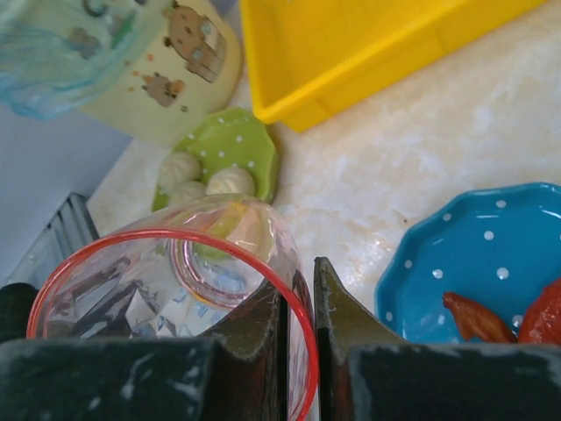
the surface at x=320, y=105 camera range: 14.8 inches.
measured depth of the surface at x=231, y=317: 3.5 inches.
which nearer the surface at x=507, y=89 vs the surface at x=331, y=205: The surface at x=507, y=89.
